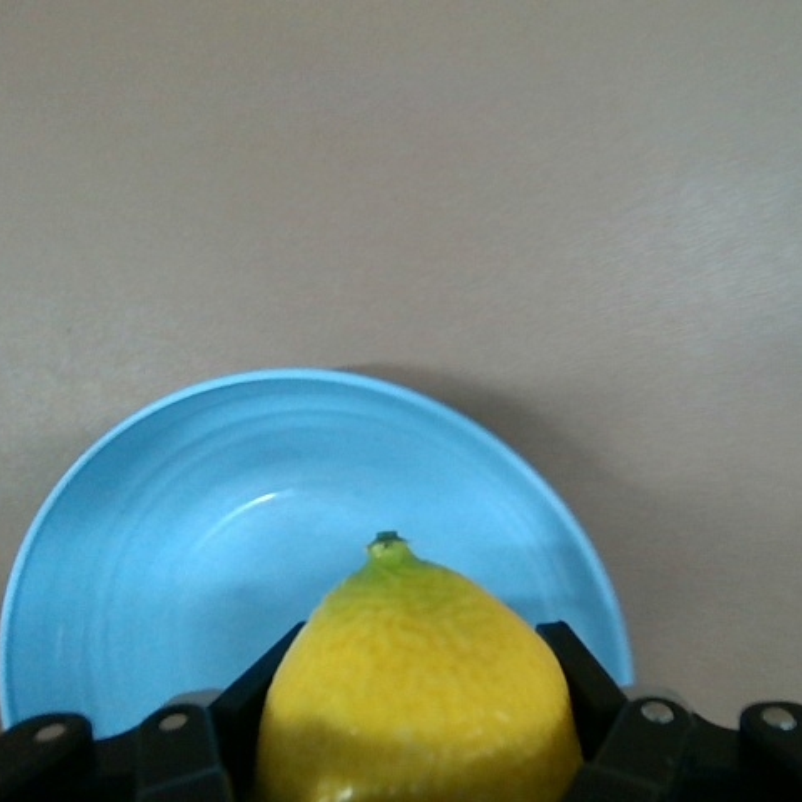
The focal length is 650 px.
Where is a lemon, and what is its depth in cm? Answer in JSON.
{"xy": [415, 689], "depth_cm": 10.5}
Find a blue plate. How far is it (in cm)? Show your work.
Location: (208, 522)
Opposite edges: (13, 571), (568, 514)
Apparent size = √((568 − 13)² + (571 − 514)²) = 558 px
Physical size ≈ 17.3 cm
Depth = focal length × physical size ÷ apparent size = 650 × 17.3 ÷ 558 = 20.2 cm
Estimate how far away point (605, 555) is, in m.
0.211
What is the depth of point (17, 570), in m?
0.200
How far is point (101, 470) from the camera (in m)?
0.200
